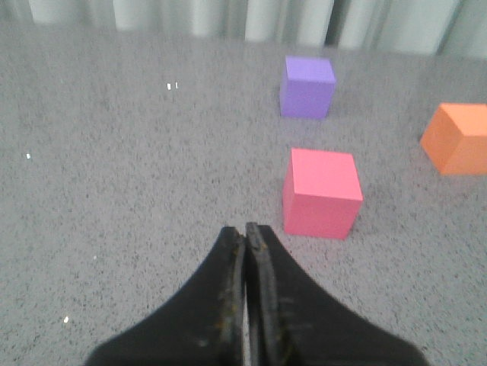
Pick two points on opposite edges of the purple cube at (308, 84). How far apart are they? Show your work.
True size: about 8.1 cm
Edge pixels: (306, 117), (310, 57)
Size in the image = sqrt((310 - 306)^2 + (117 - 57)^2) = 60 px
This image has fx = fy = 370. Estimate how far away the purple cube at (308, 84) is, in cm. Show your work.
Depth = focal length * true size / size in the image = 370 * 8.1 / 60 = 50.0 cm
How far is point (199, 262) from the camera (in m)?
0.332
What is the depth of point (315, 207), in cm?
33.2
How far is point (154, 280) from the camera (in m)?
0.316
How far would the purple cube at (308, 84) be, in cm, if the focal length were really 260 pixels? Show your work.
Depth = focal length * true size / size in the image = 260 * 8.1 / 60 = 35.1 cm
